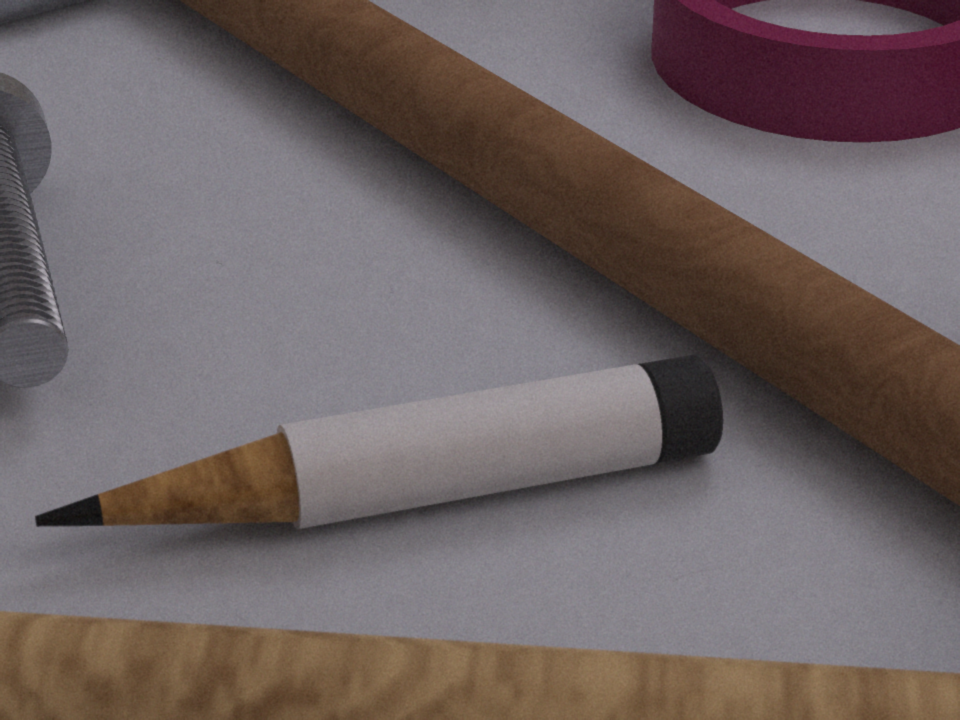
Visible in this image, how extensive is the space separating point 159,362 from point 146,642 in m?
0.12

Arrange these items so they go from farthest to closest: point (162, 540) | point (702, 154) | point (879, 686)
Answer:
point (702, 154)
point (162, 540)
point (879, 686)

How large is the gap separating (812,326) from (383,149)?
0.14m

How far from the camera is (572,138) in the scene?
1.552 feet

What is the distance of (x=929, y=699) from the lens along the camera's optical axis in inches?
12.79

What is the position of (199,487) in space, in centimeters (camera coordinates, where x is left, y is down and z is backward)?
(4.9, 2.2, -38.8)

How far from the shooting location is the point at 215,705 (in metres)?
0.33

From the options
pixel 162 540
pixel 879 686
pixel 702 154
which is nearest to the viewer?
pixel 879 686

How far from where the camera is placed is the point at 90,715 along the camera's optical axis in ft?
1.08

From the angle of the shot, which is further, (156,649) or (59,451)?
(59,451)

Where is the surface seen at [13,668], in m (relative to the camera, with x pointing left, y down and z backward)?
(0.070, 0.046, -0.332)

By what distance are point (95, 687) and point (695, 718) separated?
0.09 meters

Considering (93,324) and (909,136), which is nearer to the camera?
(93,324)

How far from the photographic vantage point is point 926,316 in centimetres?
46.2

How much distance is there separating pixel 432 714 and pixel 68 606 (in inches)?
3.34

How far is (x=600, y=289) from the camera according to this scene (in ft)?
1.54

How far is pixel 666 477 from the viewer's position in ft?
1.36

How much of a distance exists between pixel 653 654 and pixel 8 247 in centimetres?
17.1

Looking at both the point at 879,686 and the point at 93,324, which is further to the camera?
the point at 93,324

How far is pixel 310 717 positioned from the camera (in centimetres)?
32.7

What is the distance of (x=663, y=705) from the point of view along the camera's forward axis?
325mm

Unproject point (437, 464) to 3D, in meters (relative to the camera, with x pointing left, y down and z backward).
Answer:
(0.008, 0.019, -0.395)

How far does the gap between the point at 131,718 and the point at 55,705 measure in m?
0.01
